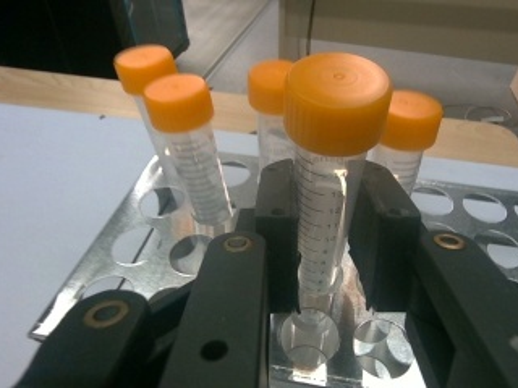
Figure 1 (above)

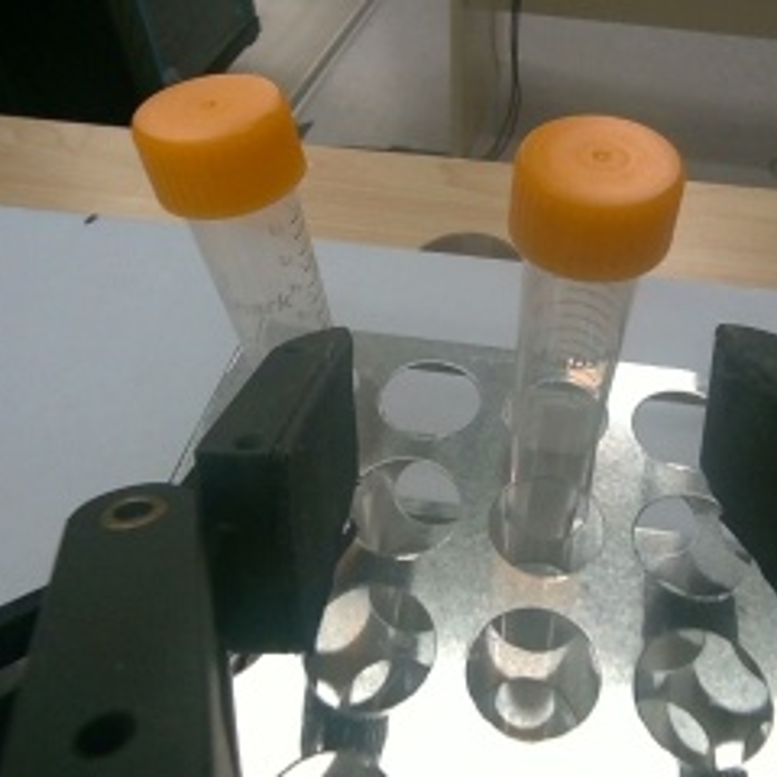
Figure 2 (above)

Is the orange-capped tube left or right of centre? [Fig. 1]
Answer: right
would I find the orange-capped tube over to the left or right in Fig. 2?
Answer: right
